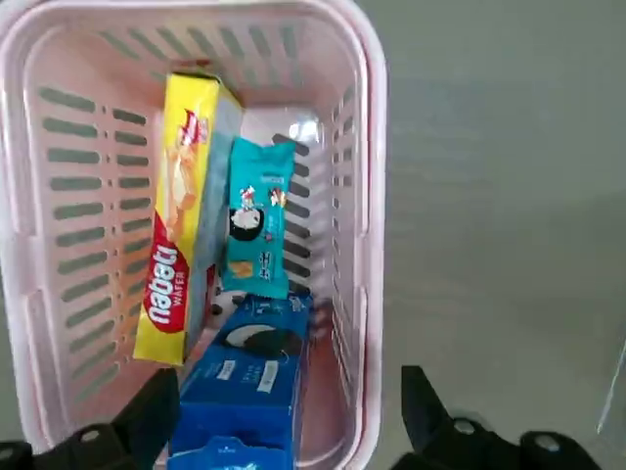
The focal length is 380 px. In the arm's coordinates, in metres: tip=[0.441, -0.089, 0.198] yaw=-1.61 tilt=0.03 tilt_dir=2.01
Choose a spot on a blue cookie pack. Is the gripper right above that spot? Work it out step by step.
Blue cookie pack: at (240, 394)
Going straight down, the gripper lands at: (310, 269)
Gap right in the image ≈ -0.030 m
Gap up in the image ≈ -0.027 m
Image right, in the arm's axes = (cos(yaw), sin(yaw)) = (cos(-1.61), sin(-1.61)) = (-0.039, -0.999)
Image up, in the arm's axes = (-sin(yaw), cos(yaw)) = (0.999, -0.039)
Move = gap right × image right + gap up × image up = -0.030 × (-0.039, -0.999) + (-0.027) × (0.999, -0.039) = (-0.026, 0.031) m
Target = tip + move = (0.441, -0.089) + (-0.026, 0.031) = (0.415, -0.058) m
Distance to move = √((-0.026)² + 0.031²) = 0.040 m
Lined up (within 0.02 m)? 0.040 ≥ 0.02, so no
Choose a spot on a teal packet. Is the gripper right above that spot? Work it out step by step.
Teal packet: at (261, 170)
Going straight down, the gripper lands at: (310, 269)
Gap right in the image ≈ -0.037 m
Gap up in the image ≈ 0.088 m
Image right, in the arm's axes = (cos(yaw), sin(yaw)) = (cos(-1.61), sin(-1.61)) = (-0.039, -0.999)
Image up, in the arm's axes = (-sin(yaw), cos(yaw)) = (0.999, -0.039)
Move = gap right × image right + gap up × image up = -0.037 × (-0.039, -0.999) + 0.088 × (0.999, -0.039) = (0.089, 0.034) m
Target = tip + move = (0.441, -0.089) + (0.089, 0.034) = (0.530, -0.055) m
Distance to move = √(0.089² + 0.034²) = 0.095 m
Lined up (within 0.02 m)? 0.095 ≥ 0.02, so no
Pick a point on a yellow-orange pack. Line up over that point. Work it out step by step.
Yellow-orange pack: at (202, 113)
Going straight down, the gripper lands at: (310, 269)
Gap right in the image ≈ -0.064 m
Gap up in the image ≈ 0.122 m
Image right, in the arm's axes = (cos(yaw), sin(yaw)) = (cos(-1.61), sin(-1.61)) = (-0.039, -0.999)
Image up, in the arm's axes = (-sin(yaw), cos(yaw)) = (0.999, -0.039)
Move = gap right × image right + gap up × image up = -0.064 × (-0.039, -0.999) + 0.122 × (0.999, -0.039) = (0.124, 0.059) m
Target = tip + move = (0.441, -0.089) + (0.124, 0.059) = (0.565, -0.030) m
Distance to move = √(0.124² + 0.059²) = 0.137 m
Lined up already (within 0.02 m)? 0.137 ≥ 0.02, so no
